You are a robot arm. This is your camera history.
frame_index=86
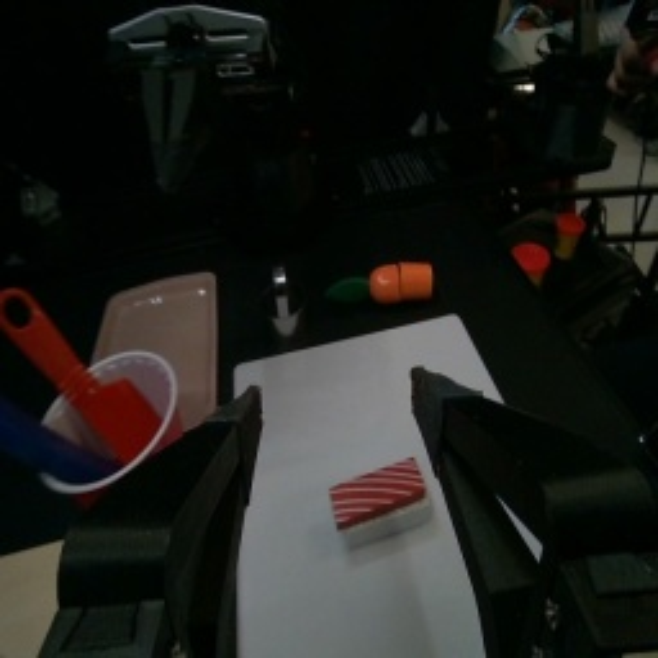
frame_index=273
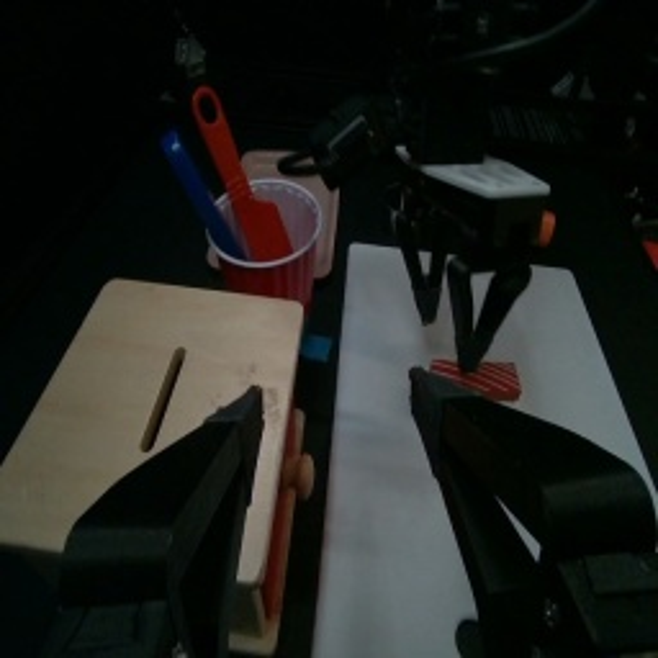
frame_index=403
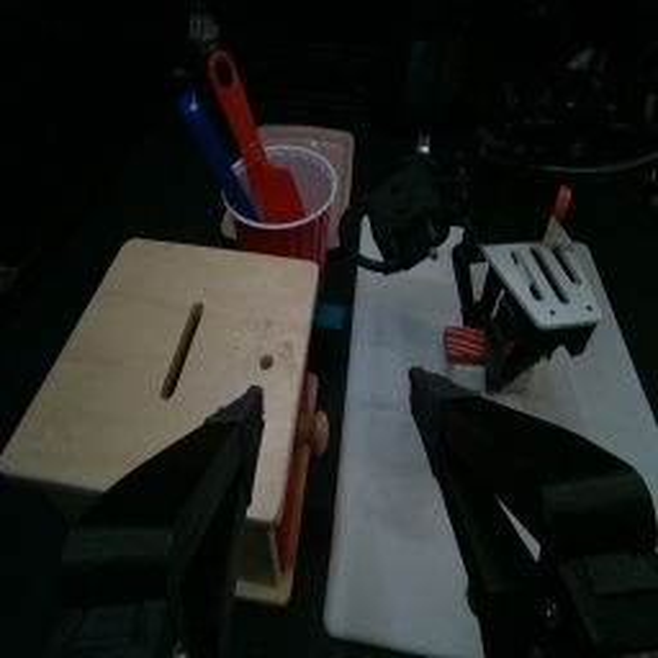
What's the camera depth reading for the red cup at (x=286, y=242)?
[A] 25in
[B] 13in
B
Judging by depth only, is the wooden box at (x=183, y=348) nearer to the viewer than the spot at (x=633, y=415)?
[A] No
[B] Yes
B
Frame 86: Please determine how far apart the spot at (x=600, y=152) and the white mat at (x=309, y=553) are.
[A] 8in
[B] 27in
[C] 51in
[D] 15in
B
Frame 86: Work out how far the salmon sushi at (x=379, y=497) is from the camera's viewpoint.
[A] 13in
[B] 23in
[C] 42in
A
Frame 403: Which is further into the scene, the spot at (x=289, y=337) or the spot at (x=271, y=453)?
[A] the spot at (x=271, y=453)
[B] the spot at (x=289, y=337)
B
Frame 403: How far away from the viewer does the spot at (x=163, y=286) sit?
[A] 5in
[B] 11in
B
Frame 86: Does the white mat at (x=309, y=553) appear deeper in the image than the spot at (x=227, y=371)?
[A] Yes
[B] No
B
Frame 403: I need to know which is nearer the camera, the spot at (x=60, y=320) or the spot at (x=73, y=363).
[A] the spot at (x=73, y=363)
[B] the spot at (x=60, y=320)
A
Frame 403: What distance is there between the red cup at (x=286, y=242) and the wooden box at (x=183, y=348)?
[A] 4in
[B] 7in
A
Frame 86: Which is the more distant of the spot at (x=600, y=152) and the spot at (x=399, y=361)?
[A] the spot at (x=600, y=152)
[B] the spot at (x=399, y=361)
A
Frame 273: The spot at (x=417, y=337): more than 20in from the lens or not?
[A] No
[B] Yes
A
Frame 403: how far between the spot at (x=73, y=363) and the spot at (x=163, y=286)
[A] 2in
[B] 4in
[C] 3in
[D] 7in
C
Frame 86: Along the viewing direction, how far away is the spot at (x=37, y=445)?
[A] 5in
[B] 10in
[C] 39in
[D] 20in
B
